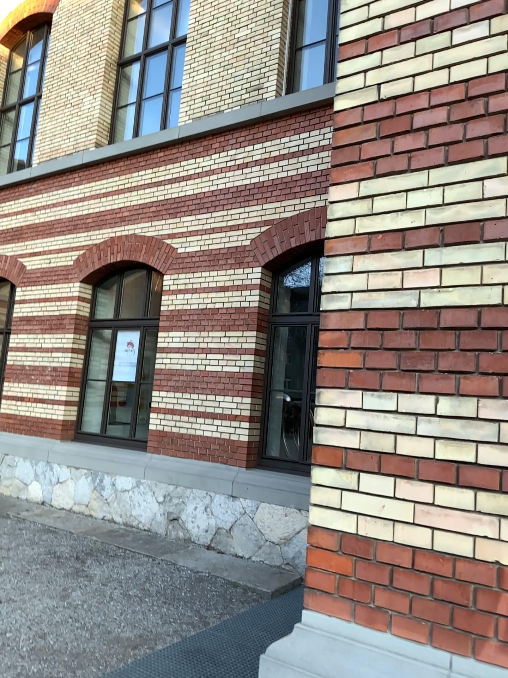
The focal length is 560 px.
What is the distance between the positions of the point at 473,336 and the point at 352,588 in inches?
36.4

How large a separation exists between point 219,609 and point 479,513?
3.32m

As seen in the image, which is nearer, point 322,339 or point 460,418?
point 460,418

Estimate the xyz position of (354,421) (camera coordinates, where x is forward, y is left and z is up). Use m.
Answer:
(1.97, -0.36, -0.31)

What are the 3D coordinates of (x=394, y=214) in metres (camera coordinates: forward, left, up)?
(2.00, -0.50, 0.42)

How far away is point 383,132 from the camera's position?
6.80ft

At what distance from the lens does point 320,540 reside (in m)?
1.98

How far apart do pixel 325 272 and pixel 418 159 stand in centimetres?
51

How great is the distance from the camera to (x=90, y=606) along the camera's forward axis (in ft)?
13.6

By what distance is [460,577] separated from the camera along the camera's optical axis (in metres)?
1.69

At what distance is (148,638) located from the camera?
4055 millimetres

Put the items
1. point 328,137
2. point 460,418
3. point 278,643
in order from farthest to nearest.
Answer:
point 328,137 > point 278,643 > point 460,418

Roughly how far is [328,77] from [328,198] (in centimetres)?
52

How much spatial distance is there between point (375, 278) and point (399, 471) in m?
0.67

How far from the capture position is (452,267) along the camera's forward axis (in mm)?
1846

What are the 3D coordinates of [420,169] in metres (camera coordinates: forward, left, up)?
(1.97, -0.59, 0.57)

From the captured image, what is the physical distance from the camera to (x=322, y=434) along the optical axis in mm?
2029

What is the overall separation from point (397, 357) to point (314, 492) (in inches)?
22.4

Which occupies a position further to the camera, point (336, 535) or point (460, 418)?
point (336, 535)

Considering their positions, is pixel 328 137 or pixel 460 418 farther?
pixel 328 137

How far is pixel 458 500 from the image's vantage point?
173 centimetres

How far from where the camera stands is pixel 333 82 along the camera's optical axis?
2.26 metres

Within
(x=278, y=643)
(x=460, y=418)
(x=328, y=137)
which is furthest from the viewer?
(x=328, y=137)
